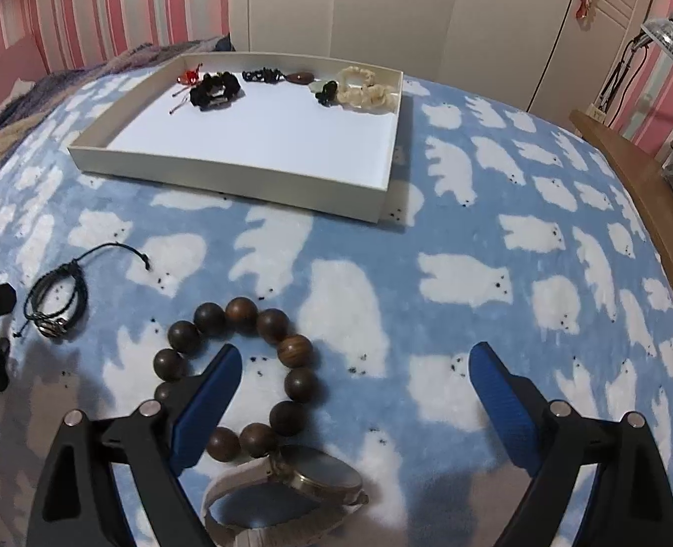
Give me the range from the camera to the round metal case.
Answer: 104 mm.
